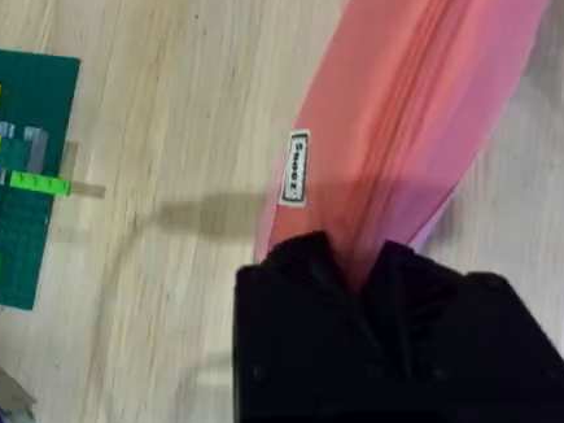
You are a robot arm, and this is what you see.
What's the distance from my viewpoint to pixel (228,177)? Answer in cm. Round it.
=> 28 centimetres
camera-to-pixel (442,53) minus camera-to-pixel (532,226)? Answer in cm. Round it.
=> -8 centimetres
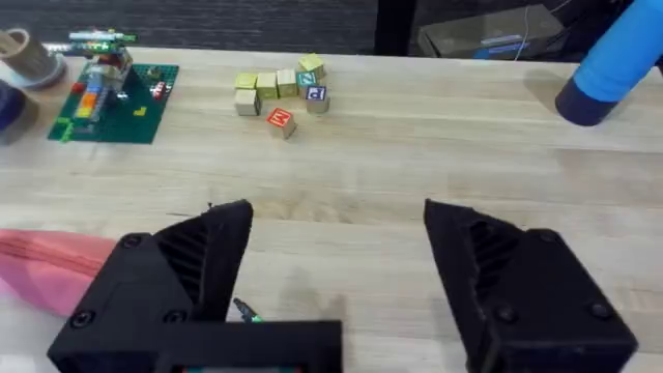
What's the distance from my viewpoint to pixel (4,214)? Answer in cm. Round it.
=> 51 centimetres
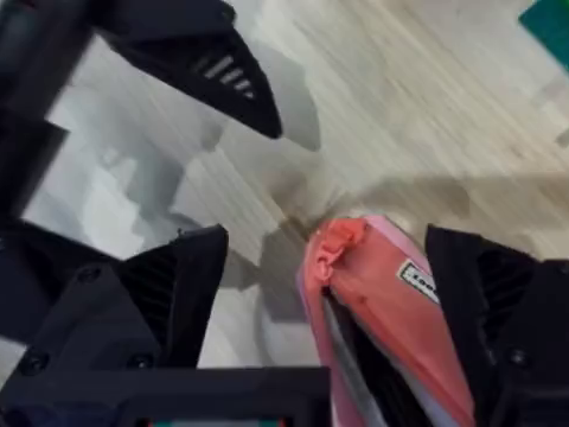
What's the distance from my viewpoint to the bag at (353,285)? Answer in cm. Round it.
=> 21 centimetres
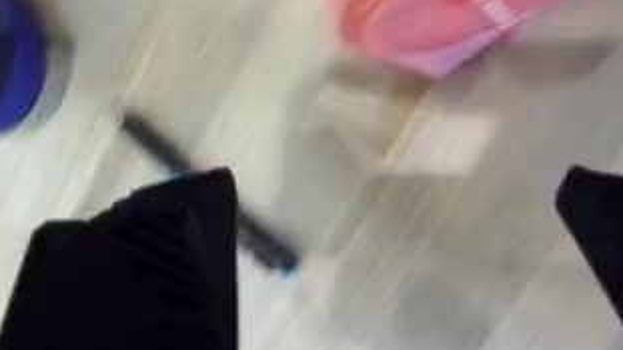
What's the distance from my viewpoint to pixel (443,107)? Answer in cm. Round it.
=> 38 centimetres
